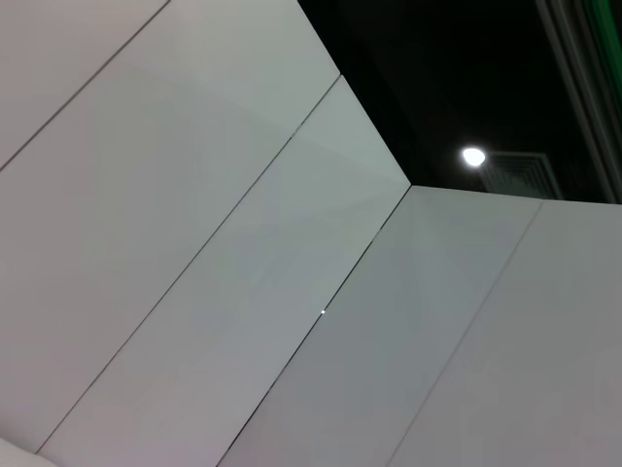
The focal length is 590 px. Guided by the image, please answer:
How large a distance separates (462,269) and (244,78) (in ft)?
2.10

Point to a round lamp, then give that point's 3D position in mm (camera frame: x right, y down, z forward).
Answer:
[473, 157], at (978, -466, 3438)

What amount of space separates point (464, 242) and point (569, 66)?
1485 millimetres

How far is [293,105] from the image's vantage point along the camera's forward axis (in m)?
1.37

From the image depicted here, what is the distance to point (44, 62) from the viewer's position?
40.51 inches

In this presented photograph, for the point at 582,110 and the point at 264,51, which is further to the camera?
the point at 582,110

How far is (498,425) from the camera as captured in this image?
1.07 meters

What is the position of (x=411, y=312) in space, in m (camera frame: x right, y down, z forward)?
(0.241, 0.169, 1.333)

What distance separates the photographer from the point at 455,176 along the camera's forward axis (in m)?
3.62

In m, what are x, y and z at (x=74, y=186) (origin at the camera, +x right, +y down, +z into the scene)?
(-0.418, -0.093, 1.085)

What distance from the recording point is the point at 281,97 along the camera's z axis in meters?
1.35

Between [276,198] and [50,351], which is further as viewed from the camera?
[276,198]

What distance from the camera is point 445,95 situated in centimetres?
320.6

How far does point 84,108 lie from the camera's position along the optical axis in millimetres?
1078

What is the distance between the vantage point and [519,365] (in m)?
1.12

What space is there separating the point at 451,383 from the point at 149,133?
768 mm

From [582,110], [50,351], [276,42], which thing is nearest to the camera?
[50,351]

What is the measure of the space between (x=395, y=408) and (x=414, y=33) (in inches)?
91.25
